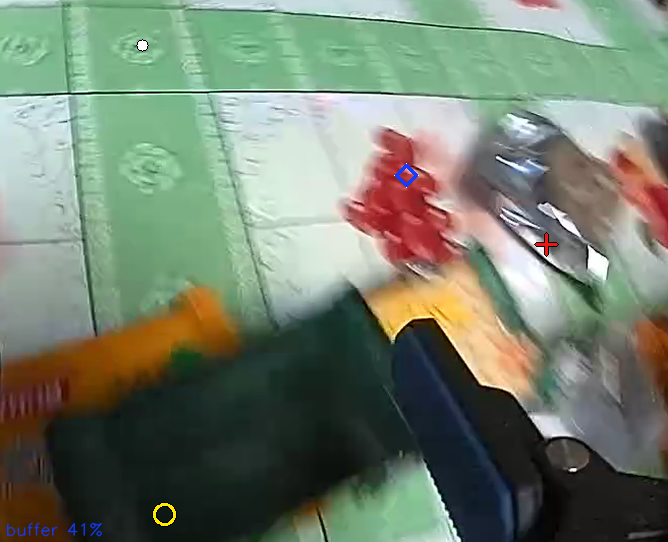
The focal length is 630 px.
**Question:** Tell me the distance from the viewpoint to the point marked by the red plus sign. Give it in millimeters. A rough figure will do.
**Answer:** 278 millimetres

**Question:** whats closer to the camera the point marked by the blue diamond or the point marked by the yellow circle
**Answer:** The point marked by the yellow circle

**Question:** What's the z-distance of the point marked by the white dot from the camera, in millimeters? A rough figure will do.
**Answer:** 259 millimetres

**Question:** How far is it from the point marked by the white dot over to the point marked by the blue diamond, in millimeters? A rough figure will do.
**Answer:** 134 millimetres

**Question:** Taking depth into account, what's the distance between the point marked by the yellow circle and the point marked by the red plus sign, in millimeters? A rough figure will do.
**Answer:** 206 millimetres

